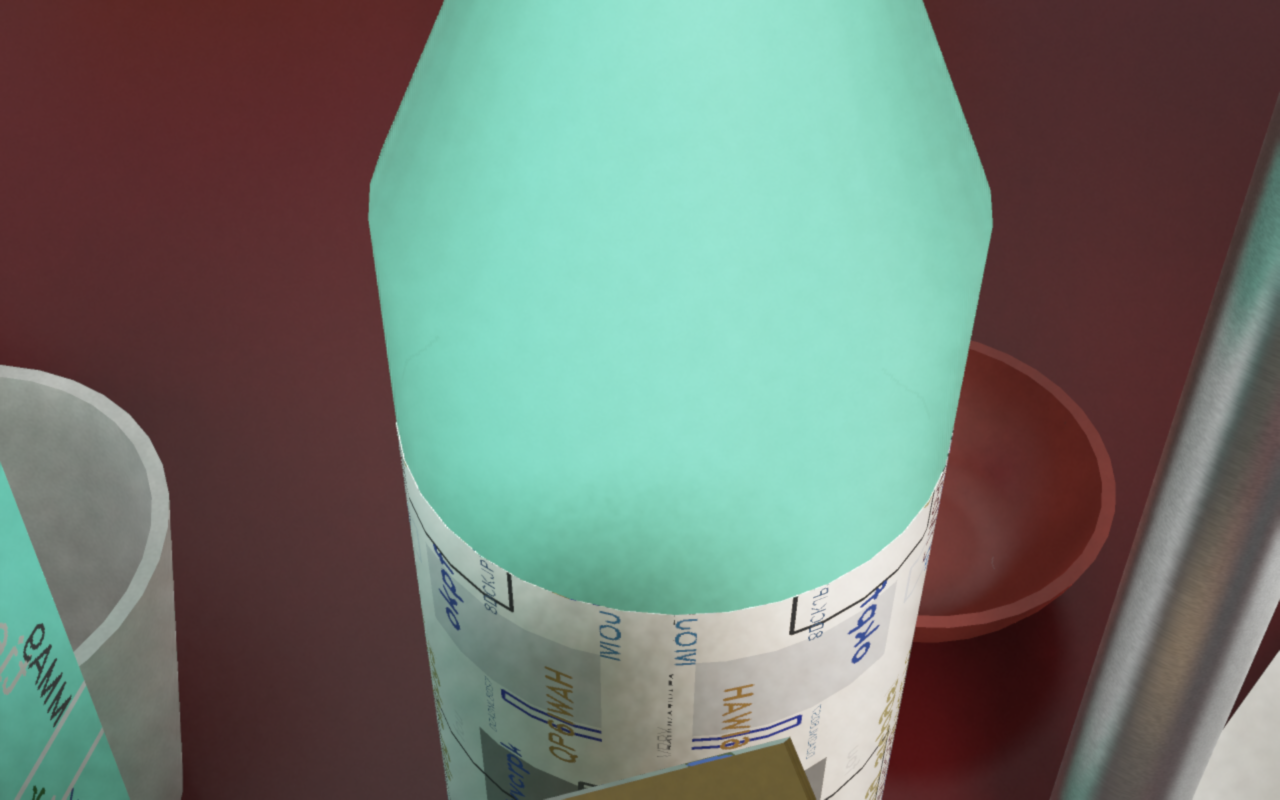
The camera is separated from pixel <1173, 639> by 9.7 inches.
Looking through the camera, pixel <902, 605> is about 9.4 inches away.
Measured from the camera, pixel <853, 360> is 7.5 inches away.
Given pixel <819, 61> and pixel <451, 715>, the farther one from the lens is pixel <451, 715>.
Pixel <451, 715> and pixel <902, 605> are 2.8 inches apart.
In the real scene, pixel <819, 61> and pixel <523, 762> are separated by 4.6 inches, point to point.
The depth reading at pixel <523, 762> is 9.8 inches.
